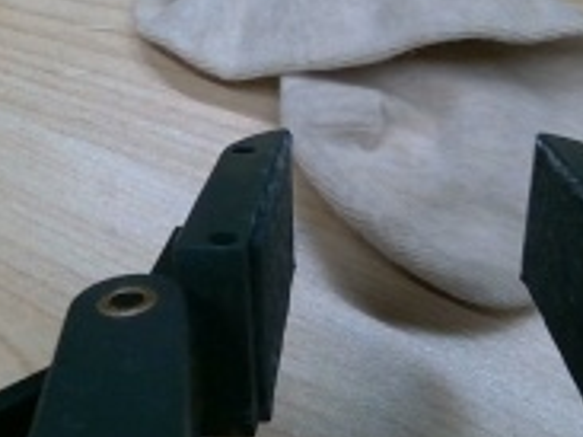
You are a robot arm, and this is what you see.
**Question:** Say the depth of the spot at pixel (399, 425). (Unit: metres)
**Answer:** About 0.126 metres.

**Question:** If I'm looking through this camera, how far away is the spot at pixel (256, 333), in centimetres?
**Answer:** About 7.7 centimetres.

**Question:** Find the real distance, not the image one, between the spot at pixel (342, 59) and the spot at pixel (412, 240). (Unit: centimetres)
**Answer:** About 4.3 centimetres.

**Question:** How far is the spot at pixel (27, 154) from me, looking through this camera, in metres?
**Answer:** About 0.151 metres.

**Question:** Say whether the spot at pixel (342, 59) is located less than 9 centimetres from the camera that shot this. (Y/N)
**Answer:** N.

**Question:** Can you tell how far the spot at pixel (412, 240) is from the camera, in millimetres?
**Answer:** About 136 millimetres.

